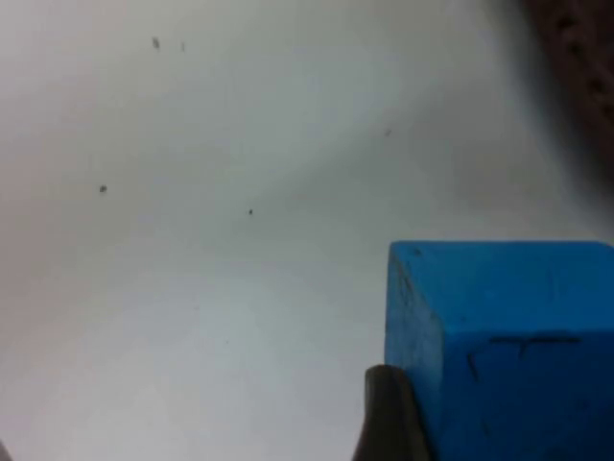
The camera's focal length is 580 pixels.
Using depth, how far is the white table located at [192, 240] from the blue cube located at [504, 351]?
7.9 inches.
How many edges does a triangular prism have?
Nine
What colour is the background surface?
Pale grey or off-white
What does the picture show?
It shows a close view of a blue block over a pale, speckled surface, with a dark brownish object in the upper right corner.
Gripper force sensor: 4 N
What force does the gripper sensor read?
4 N
closer one? the spot at [490, 250] / the spot at [153, 266]
The spot at [490, 250].
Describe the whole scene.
A blue block-shaped object is at the lower right, with a dark, blurry piece beside it at the bottom edge. Behind it is a pale surface marked with small dark specks. A dark reddish-brown object with a textured look is partly visible in the upper right corner.
Is the white table located at [192, 240] in excess of 5 inches from the lens? Reply YES or NO.
YES.
Who's farther from the camera here, the spot at [122, 228] or the blue cube located at [504, 351]?
The spot at [122, 228].
